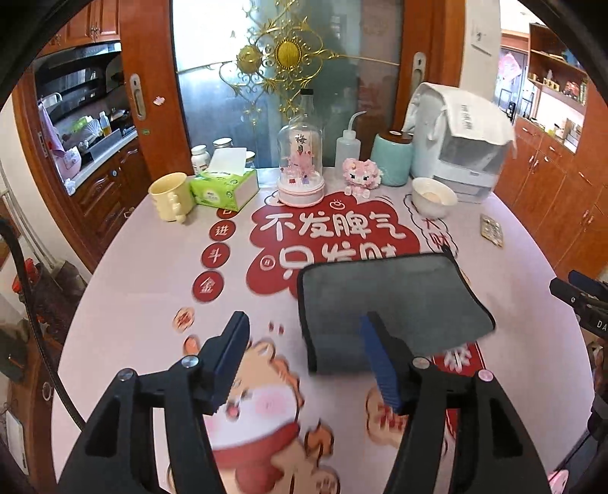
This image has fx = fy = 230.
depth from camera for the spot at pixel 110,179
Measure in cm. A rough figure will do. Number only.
106
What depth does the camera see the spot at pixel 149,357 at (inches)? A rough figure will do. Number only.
11
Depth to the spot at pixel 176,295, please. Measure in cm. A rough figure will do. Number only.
34
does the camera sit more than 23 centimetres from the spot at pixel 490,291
yes
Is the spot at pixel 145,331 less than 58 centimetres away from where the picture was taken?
yes
